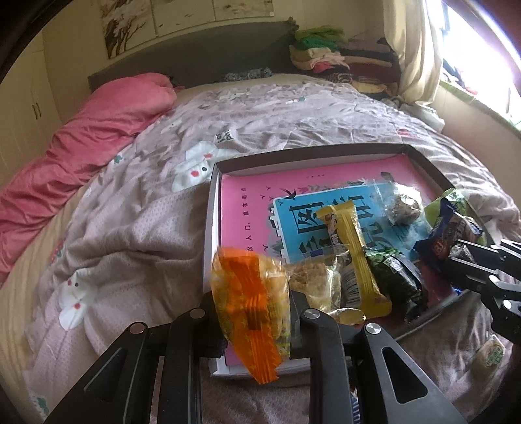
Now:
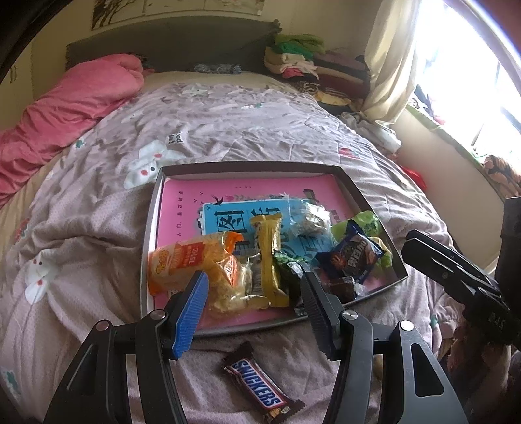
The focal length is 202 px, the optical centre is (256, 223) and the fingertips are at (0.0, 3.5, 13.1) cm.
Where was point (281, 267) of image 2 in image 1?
[376, 268]
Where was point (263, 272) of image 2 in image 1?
[358, 274]
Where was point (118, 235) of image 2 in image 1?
[169, 245]
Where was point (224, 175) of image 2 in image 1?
[292, 166]
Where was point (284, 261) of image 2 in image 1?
[379, 259]
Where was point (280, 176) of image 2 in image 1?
[352, 161]
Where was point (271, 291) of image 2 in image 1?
[371, 297]
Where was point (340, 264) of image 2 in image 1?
[444, 251]
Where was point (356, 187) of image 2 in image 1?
[432, 165]
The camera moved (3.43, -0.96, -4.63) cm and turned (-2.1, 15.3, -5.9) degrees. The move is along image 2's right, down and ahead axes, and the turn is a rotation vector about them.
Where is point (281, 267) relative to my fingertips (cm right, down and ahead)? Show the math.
In image 1: (376, 268)
Lens distortion: too large to triangulate
Depth by eye: about 19.1 cm
Right of the camera = (x - centre x) * depth / focal length = (281 - 256) * 19.1 / 202 = 2.4 cm
Down from the camera = (y - centre y) * depth / focal length = (267 - 223) * 19.1 / 202 = 4.2 cm
From the fingertips = (right, down, depth) - fingertips = (2.4, 4.2, 19.1) - (0.0, 3.5, 13.1) = (2.4, 0.7, 6.0) cm
Between the fingers? no
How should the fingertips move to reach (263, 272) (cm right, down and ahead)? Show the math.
In image 1: (358, 274)
Lens distortion: too large to triangulate
Depth by eye: about 18.8 cm
Right of the camera = (x - centre x) * depth / focal length = (263 - 256) * 18.8 / 202 = 0.7 cm
Down from the camera = (y - centre y) * depth / focal length = (272 - 223) * 18.8 / 202 = 4.6 cm
From the fingertips = (right, down, depth) - fingertips = (0.7, 4.6, 18.8) - (0.0, 3.5, 13.1) = (0.7, 1.1, 5.7) cm
Between the fingers? no
